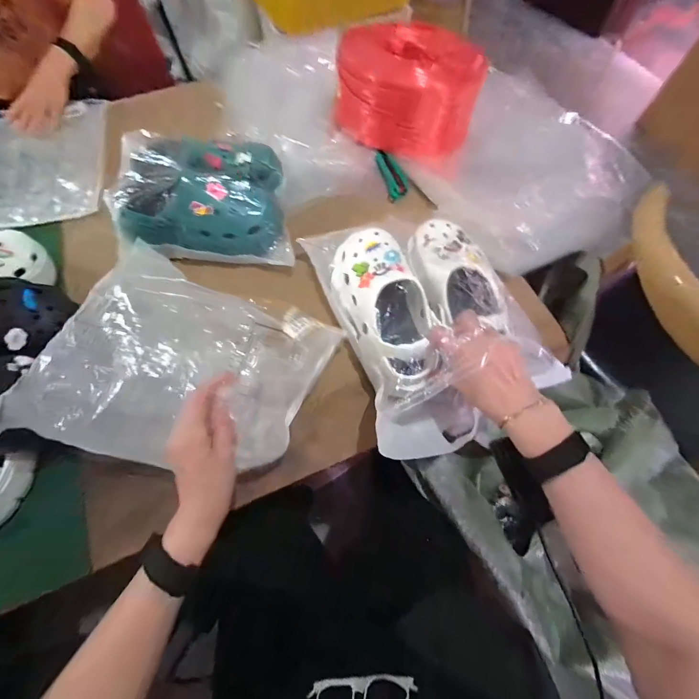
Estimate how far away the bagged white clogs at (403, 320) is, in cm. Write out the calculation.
Edges: (396, 219), (485, 445)
Actual size ~ 34.2 cm
Size in pixels = sqrt((485 - 396)**2 + (445 - 219)**2) = 243 px
Focal length ~ 340 px
Distance from the camera = focal length * actual size / size in pixels = 340 * 34.2 / 243 = 47.9 cm
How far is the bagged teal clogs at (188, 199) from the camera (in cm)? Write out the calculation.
Edges: (105, 196), (284, 216)
Actual size ~ 30.0 cm
Size in pixels = sqrt((284 - 105)**2 + (216 - 196)**2) = 180 px
Distance from the camera = focal length * actual size / size in pixels = 340 * 30.0 / 180 = 56.7 cm
